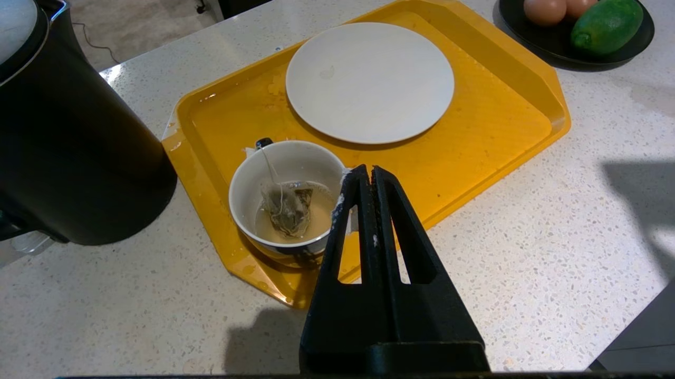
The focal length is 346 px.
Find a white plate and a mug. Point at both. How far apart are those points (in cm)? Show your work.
White plate: at (369, 81), depth ~ 43.1 cm
Mug: at (288, 202), depth ~ 30.5 cm
Offset across the image ~ 16.9 cm
Depth offset = 43.1 - 30.5 = 12.6 cm
Total distance = sqrt(offset across the image**2 + depth offset**2) = sqrt(16.9**2 + 12.6**2) = 21.1 cm
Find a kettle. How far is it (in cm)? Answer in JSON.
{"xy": [69, 142], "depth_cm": 24.8}
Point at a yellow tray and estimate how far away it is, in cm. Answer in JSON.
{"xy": [490, 105], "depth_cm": 42.3}
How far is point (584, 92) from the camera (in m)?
0.434
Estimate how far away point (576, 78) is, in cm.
44.5
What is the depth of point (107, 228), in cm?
32.1
